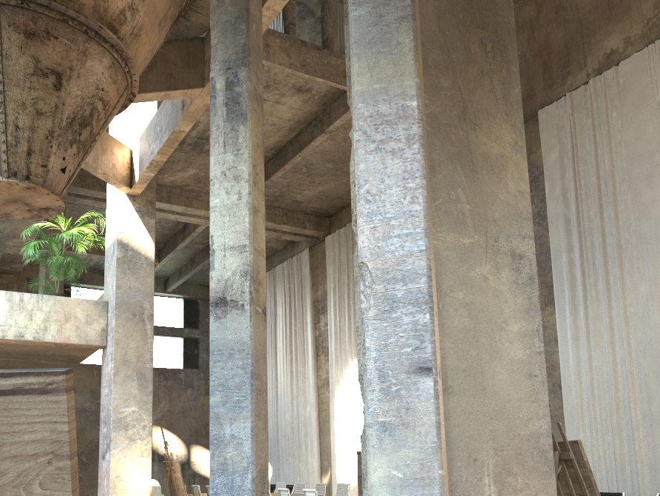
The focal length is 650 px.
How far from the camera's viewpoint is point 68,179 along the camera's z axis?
566 cm

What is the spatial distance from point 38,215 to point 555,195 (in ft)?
35.1

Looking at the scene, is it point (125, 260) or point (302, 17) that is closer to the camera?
point (125, 260)

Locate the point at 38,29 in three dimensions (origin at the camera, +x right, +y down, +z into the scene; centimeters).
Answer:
(-221, -163, 519)

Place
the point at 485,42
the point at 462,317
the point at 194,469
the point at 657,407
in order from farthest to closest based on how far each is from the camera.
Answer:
the point at 194,469 > the point at 657,407 > the point at 485,42 > the point at 462,317

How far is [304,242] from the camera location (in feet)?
72.9

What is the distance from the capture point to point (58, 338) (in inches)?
375

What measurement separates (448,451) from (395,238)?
1431mm

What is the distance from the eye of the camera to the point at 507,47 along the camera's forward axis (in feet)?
16.3

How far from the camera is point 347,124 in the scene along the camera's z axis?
16.1m

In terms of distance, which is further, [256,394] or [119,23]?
[119,23]

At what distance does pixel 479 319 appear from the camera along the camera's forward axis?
408 centimetres

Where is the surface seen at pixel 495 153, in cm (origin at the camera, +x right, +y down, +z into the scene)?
(112, -63, 460)

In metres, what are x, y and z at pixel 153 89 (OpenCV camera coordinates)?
(-2.04, -1.81, 7.84)

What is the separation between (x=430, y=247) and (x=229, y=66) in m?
2.77

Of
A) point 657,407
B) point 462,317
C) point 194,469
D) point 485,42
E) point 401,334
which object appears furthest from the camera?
point 194,469

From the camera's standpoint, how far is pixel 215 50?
5.21 metres

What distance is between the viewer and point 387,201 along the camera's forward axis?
3064 millimetres

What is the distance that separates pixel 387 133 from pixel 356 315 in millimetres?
1524

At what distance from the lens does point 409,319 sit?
2.87 meters

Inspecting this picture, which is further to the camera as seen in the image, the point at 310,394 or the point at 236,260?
the point at 310,394

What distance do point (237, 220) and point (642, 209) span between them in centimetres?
959

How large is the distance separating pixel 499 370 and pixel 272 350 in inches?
789
